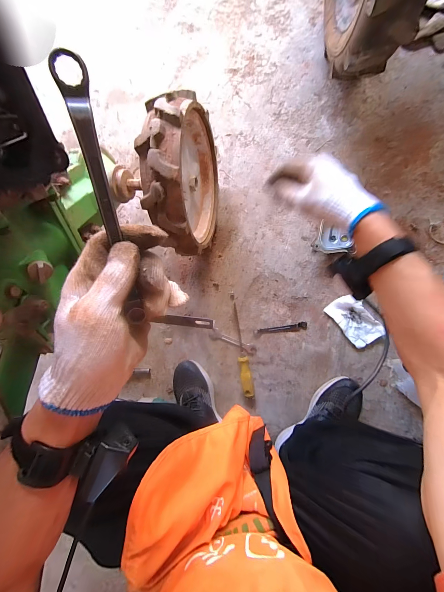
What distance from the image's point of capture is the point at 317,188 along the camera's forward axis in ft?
1.15

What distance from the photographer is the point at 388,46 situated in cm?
47.7

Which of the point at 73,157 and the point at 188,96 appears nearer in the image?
the point at 188,96

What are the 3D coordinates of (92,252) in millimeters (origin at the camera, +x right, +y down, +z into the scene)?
(-116, -39, 216)

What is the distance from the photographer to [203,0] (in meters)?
0.73

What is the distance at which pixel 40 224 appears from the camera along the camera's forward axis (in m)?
0.39

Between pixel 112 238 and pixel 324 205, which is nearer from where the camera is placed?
pixel 112 238

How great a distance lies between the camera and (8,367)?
1.210 ft

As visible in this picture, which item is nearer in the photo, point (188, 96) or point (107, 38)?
point (188, 96)

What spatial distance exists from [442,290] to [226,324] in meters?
0.51

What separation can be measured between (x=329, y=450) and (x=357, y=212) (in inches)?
16.32

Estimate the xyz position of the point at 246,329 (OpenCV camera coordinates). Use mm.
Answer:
(71, 98, 708)

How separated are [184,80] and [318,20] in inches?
16.08

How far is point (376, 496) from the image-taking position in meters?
0.28

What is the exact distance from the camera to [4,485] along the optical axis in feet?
0.71

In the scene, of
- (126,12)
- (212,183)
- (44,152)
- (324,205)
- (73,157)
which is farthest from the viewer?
(126,12)

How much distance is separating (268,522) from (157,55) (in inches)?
46.74

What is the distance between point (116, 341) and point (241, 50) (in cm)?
93.2

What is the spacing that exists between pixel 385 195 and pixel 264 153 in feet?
1.17

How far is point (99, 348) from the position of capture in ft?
0.63

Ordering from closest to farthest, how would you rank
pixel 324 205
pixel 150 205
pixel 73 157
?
pixel 324 205, pixel 150 205, pixel 73 157

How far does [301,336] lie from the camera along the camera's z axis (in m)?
0.69

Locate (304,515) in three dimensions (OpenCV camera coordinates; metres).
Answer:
(0.118, 0.315, 0.348)
